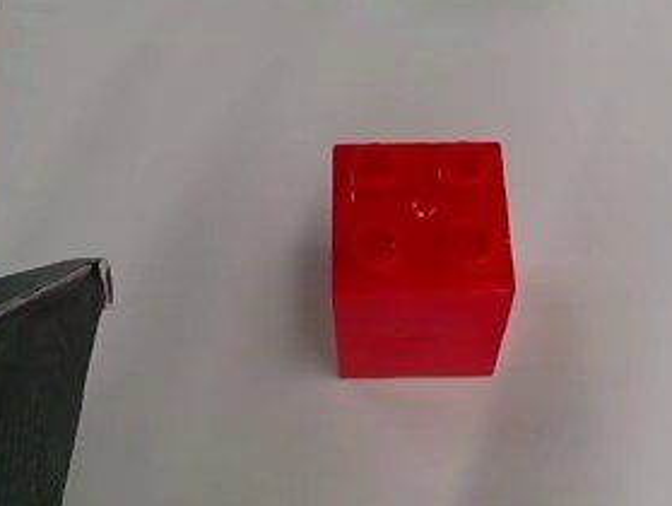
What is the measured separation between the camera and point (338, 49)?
230mm

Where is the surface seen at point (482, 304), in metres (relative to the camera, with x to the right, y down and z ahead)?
(0.024, 0.008, 0.153)

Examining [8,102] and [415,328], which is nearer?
[415,328]

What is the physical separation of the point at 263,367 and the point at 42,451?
0.103 metres

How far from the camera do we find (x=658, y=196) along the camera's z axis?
0.659 feet

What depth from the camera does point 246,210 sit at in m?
0.205

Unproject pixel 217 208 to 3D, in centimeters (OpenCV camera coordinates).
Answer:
(-2.5, -1.0, 20.6)

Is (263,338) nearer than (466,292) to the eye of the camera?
No

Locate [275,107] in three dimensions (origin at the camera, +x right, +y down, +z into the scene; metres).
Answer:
(-0.014, -0.034, 0.221)

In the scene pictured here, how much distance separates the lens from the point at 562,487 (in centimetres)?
17.0

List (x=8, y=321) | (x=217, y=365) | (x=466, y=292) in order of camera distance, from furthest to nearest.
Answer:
1. (x=217, y=365)
2. (x=466, y=292)
3. (x=8, y=321)

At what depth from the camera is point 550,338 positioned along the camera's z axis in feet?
0.607

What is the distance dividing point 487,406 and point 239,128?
0.281ft

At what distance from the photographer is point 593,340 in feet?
0.604

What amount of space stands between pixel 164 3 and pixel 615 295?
133 millimetres

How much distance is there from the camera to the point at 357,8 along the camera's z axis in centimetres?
23.7

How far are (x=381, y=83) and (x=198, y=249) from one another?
0.060 m

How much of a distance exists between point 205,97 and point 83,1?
1.89 inches

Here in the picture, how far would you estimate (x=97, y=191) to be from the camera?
211 millimetres

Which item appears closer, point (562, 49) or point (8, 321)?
point (8, 321)

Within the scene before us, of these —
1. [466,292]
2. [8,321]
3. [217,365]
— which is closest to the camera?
[8,321]

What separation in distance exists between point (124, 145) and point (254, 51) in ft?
0.130

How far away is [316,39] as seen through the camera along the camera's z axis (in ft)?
0.761
